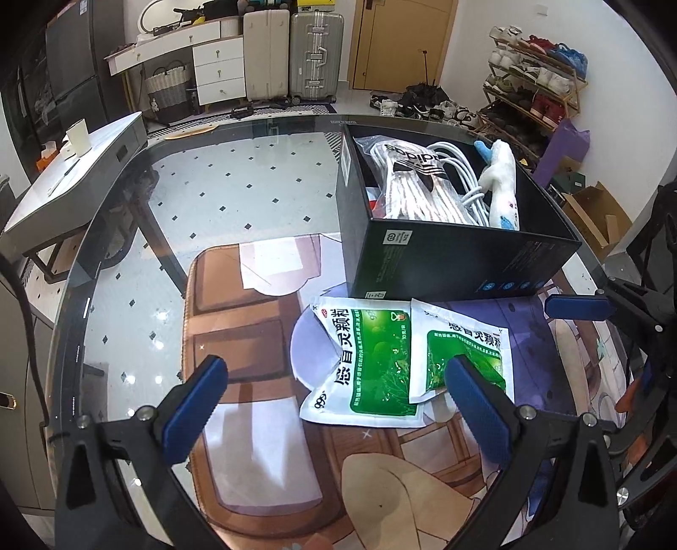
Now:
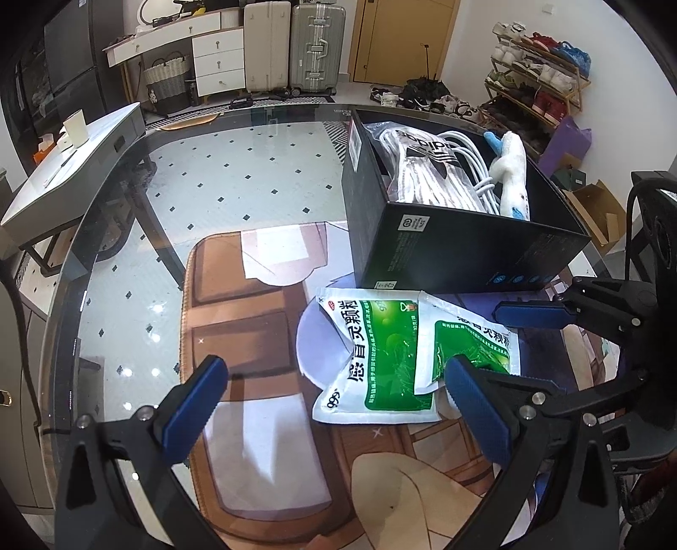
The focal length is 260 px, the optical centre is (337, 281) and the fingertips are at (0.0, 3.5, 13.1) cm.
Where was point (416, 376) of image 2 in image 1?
[411, 383]
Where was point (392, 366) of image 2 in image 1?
[379, 372]
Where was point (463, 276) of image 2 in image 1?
[452, 285]
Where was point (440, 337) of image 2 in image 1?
[432, 347]
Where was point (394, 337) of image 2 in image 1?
[382, 345]
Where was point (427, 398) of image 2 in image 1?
[414, 405]
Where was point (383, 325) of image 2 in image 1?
[372, 333]
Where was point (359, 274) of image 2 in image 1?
[350, 284]
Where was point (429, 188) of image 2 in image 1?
[415, 202]
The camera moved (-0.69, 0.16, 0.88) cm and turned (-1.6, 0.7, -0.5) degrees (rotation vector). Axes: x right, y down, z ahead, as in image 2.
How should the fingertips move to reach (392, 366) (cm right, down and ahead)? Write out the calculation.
In image 1: (379, 372)
Lens distortion: small
With the camera's turn undone = (379, 372) rotated by (1.6, -0.7, 0.5) degrees = (375, 364)
Parallax in x = 375 - 392 = -17 px
Pixels from centre = 375 - 337 = 38 px
Depth = (focal length * move right - pixels from centre * move ahead) / parallax = (260 * (-0.69) - 38 * 0.88) / (-17) = (-179.4 - 33.44) / (-17) = -212.84 / (-17) = 12.5 cm
Right of the camera ~ 2.8 cm
Down from the camera ~ 4.3 cm
Offset = (right, down, depth) - fingertips = (2.8, 4.3, 12.5) - (0.0, 3.5, 13.1) = (2.8, 0.8, -0.6) cm
If I closed now, would that point be between the fingertips? maybe
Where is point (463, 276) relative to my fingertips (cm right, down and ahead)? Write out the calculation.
In image 1: (452, 285)
Lens distortion: too large to triangulate
Depth ~ 15.2 cm
Right of the camera ~ 8.0 cm
Down from the camera ~ -0.3 cm
Offset = (right, down, depth) - fingertips = (8.0, -0.3, 15.2) - (0.0, 3.5, 13.1) = (8.0, -3.8, 2.1) cm
If I closed now, would that point be between the fingertips? no
